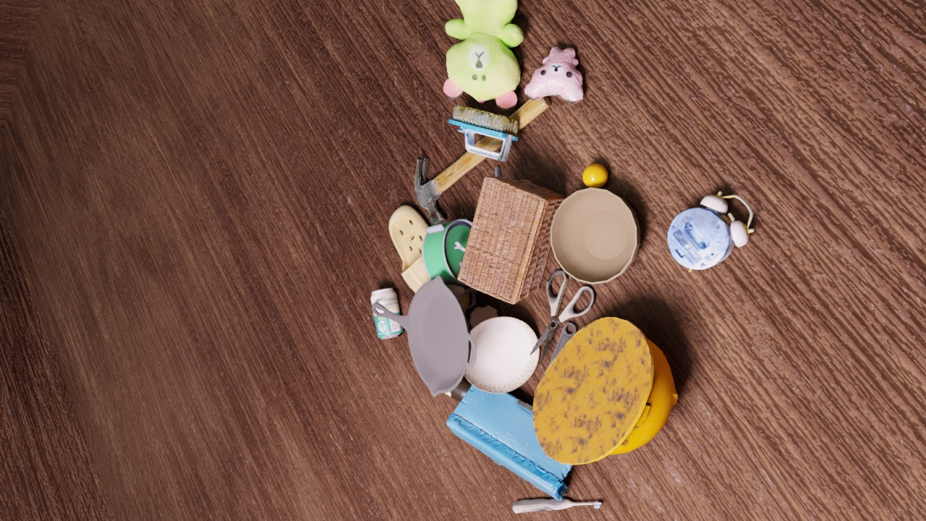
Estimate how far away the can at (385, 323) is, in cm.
138.3
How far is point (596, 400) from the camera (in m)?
0.957
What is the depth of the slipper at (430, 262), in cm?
130.2
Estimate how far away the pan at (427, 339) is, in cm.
121.3
